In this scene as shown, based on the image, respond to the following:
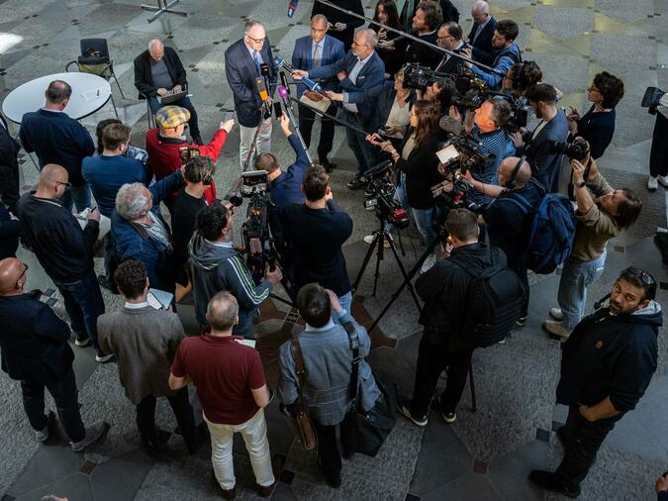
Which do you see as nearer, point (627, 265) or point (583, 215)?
point (583, 215)

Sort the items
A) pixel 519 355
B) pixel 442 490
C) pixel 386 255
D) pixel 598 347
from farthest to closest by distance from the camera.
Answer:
1. pixel 386 255
2. pixel 519 355
3. pixel 442 490
4. pixel 598 347

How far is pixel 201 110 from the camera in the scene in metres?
6.86

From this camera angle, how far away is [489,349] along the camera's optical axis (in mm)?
4233

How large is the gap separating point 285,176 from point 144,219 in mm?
913

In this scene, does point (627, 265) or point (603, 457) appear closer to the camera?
point (603, 457)

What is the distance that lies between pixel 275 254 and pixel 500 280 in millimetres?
1424

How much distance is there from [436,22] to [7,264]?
14.2 feet

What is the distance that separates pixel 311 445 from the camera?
3.03m

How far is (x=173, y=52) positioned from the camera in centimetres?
588

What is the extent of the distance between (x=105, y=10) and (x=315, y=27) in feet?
17.1

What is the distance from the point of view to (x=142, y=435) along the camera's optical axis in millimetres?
3570

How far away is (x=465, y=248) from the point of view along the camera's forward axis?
305 centimetres

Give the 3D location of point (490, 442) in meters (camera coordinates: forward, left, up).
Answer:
(3.65, -0.98, -1.20)

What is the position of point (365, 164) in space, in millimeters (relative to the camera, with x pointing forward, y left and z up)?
(5671, -307, 824)

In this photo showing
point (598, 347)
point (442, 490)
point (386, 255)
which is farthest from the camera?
point (386, 255)

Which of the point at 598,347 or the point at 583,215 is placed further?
the point at 583,215

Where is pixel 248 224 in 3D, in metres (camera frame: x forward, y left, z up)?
(3.45, 0.49, 0.15)

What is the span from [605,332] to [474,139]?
66.2 inches

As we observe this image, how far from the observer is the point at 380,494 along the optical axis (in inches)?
135

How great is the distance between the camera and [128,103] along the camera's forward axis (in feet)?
22.9

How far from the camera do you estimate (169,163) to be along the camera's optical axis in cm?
431

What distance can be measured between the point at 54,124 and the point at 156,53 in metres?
1.57
